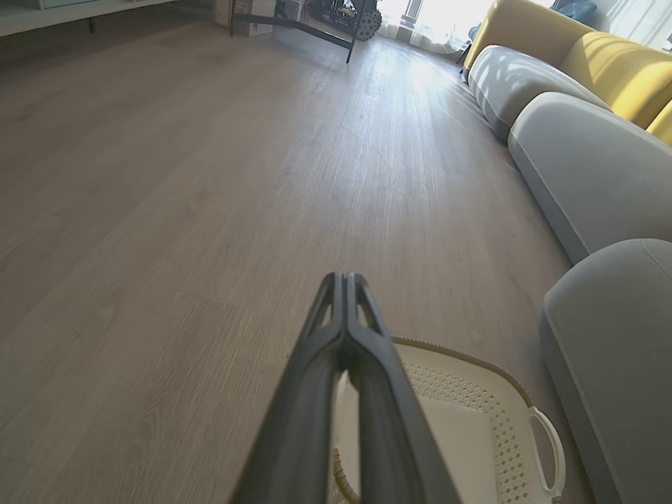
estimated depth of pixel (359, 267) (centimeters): 81
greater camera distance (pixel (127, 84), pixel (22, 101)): pixel (127, 84)
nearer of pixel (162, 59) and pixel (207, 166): pixel (207, 166)
